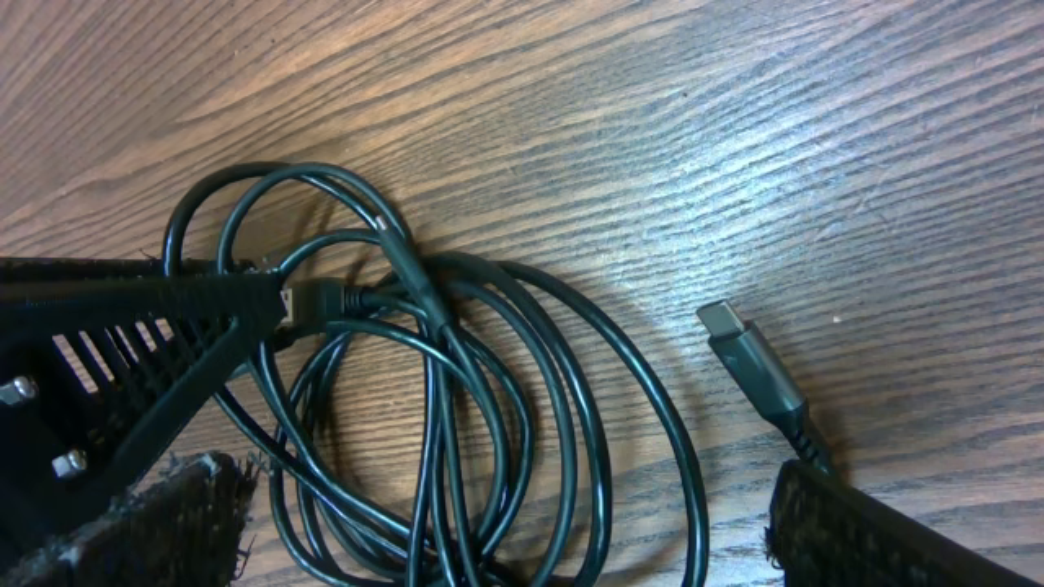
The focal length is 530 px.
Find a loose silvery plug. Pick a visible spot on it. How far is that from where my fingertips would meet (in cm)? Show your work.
Where the fingertips would meet: pixel (516, 485), depth ≈ 9.5 cm
Loose silvery plug: pixel (749, 362), depth ≈ 12.3 cm
Ahead = object depth - fingertip depth = 12.3 - 9.5 = 2.8 cm
Right of the fingertips ≈ 5.4 cm
Down from the fingertips ≈ -1.8 cm
Distance = √(ahead² + right² + down²) = √(2.8² + 5.4² + (-1.8)²) = 6.3 cm
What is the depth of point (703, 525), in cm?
13.7
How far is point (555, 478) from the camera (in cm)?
15.9
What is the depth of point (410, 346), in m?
0.17
